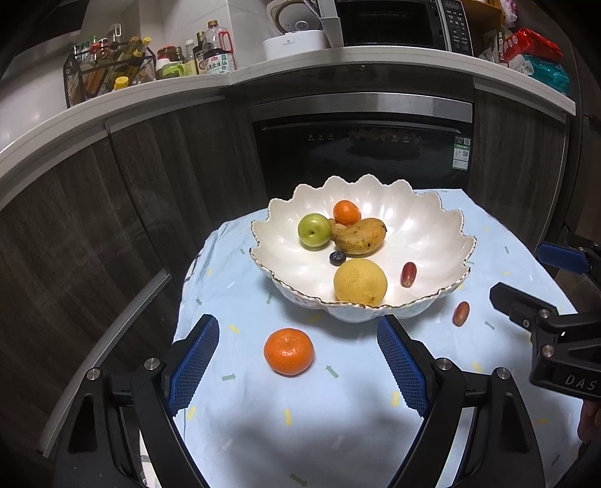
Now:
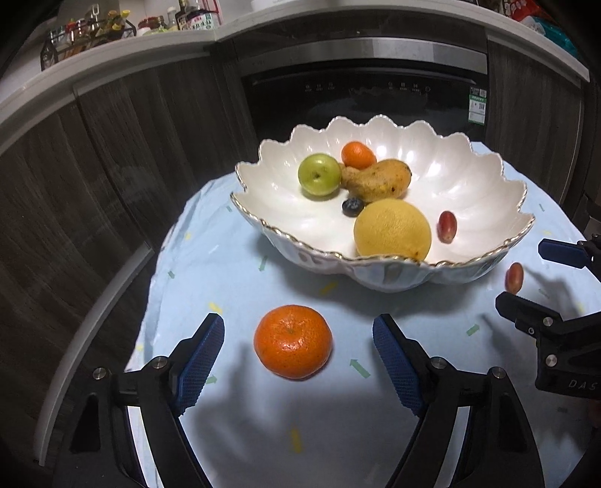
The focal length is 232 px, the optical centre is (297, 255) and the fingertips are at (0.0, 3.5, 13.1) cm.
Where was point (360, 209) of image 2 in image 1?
[342, 260]
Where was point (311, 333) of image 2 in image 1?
[300, 346]
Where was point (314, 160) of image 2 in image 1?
[310, 220]
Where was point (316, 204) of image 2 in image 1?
[310, 254]
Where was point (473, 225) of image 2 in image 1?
[429, 273]
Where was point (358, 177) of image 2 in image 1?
[343, 234]
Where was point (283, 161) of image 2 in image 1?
[287, 217]
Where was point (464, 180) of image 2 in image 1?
[431, 234]
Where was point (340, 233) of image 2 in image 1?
[326, 278]
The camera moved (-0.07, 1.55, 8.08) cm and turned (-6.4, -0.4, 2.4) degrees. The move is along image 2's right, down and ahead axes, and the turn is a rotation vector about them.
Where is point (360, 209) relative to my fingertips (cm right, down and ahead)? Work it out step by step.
Same point in image 1: (342, 260)
Lens distortion: too large to triangulate
Estimated depth ≈ 21.8 cm
Right of the camera ≈ 6.1 cm
Down from the camera ≈ -4.5 cm
Offset = (right, down, depth) − fingertips = (6.1, -4.5, 21.8) − (0.0, 3.5, 13.1) = (6.1, -8.0, 8.7) cm
Would closing now pinch that exact spot? no
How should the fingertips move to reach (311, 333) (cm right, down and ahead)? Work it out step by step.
Same point in image 1: (300, 346)
Lens distortion: too large to triangulate
Estimated depth ≈ 12.0 cm
Right of the camera ≈ 0.7 cm
Down from the camera ≈ 4.2 cm
Offset = (right, down, depth) − fingertips = (0.7, 4.2, 12.0) − (0.0, 3.5, 13.1) = (0.7, 0.7, -1.1) cm
Would closing now pinch that exact spot? yes
